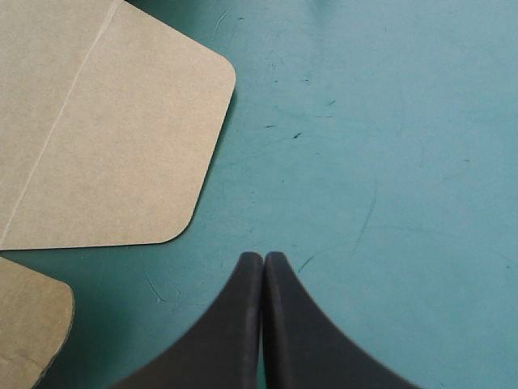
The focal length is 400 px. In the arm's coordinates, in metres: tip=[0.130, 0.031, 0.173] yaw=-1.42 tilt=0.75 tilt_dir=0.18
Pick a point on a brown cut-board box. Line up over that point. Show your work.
Brown cut-board box: at (114, 100)
Spot straight below the gripper: (264, 306)
Offset right in the image ≈ -0.096 m
Offset up in the image ≈ 0.125 m
Image right, in the arm's axes = (cos(yaw), sin(yaw)) = (cos(-1.42), sin(-1.42)) = (0.150, -0.989)
Image up, in the arm's axes = (-sin(yaw), cos(yaw)) = (0.989, 0.150)
Move = offset right * image right + offset up * image up = -0.096 * (0.150, -0.989) + 0.125 * (0.989, 0.150) = (0.109, 0.114) m
Target = tip + move = (0.130, 0.031) + (0.109, 0.114) = (0.239, 0.145) m
Length of the move = sqrt(0.109^2 + 0.114^2) = 0.158 m
Lined up to begin with (within 0.02 m)? 0.158 >= 0.02, so no
